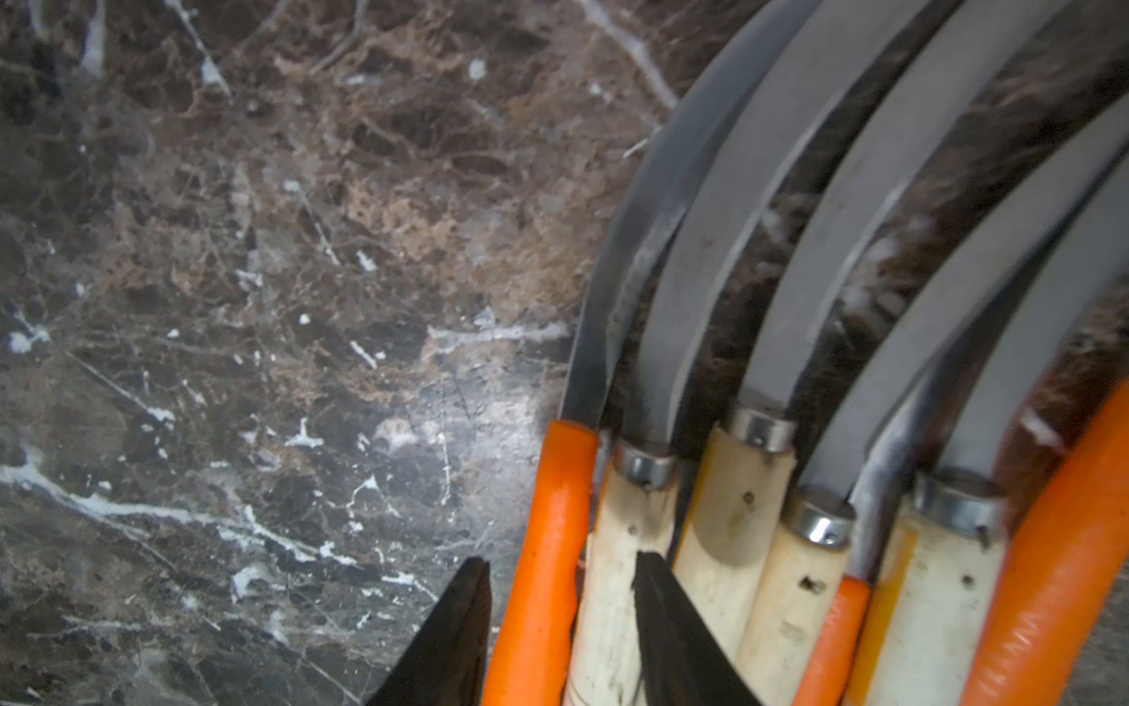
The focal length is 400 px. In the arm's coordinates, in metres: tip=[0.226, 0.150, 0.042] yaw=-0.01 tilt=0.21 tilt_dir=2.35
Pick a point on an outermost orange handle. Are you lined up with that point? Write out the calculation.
Outermost orange handle: at (543, 550)
Spot straight below the gripper: (577, 509)
Offset right in the picture ≈ -0.010 m
Offset up in the picture ≈ -0.014 m
Picture right, in the arm's axes = (cos(yaw), sin(yaw)) = (cos(-0.01), sin(-0.01)) = (1.000, -0.010)
Picture up, in the arm's axes = (-sin(yaw), cos(yaw)) = (0.010, 1.000)
Move = offset right × picture right + offset up × picture up = -0.010 × (1.000, -0.010) + (-0.014) × (0.010, 1.000) = (-0.010, -0.014) m
New position = tip + move = (0.226, 0.150) + (-0.010, -0.014) = (0.216, 0.136) m
Distance to move = √((-0.010)² + (-0.014)²) = 0.017 m
Lined up (within 0.02 m)? 0.017 < 0.02, so yes
